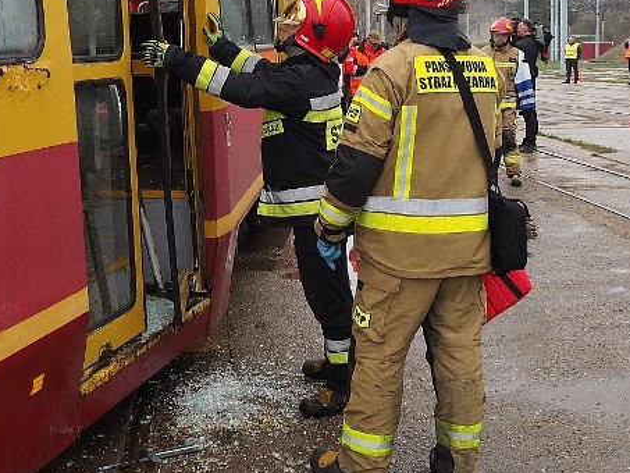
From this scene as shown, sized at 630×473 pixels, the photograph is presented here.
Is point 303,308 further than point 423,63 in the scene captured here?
Yes

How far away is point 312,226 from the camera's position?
432 cm

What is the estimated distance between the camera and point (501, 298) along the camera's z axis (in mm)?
3708

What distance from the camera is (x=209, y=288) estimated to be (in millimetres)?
4585

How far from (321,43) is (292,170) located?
61 cm

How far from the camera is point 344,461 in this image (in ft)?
11.9

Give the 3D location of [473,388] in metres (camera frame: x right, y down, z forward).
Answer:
(0.60, 0.58, 3.55)

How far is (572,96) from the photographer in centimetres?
2712

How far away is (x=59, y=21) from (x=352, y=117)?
1.10 metres

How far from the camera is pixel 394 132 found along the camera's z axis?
331 cm

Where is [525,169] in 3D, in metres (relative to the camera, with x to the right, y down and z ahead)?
(2.73, -0.89, 11.94)

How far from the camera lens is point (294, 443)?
13.5ft

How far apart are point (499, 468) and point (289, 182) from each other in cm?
155

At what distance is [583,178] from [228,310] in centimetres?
627

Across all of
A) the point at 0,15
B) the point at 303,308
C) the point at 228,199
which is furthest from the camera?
the point at 303,308

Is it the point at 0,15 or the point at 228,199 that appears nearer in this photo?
the point at 0,15

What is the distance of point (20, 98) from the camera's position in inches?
111

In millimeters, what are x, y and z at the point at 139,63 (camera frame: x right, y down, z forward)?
(-835, -824, 4238)

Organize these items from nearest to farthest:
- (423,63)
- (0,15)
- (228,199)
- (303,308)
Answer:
(0,15) < (423,63) < (228,199) < (303,308)

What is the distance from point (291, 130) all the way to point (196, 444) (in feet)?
4.87

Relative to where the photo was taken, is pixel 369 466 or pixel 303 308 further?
pixel 303 308

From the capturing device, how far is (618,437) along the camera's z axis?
418cm

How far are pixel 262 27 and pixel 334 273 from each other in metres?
3.43
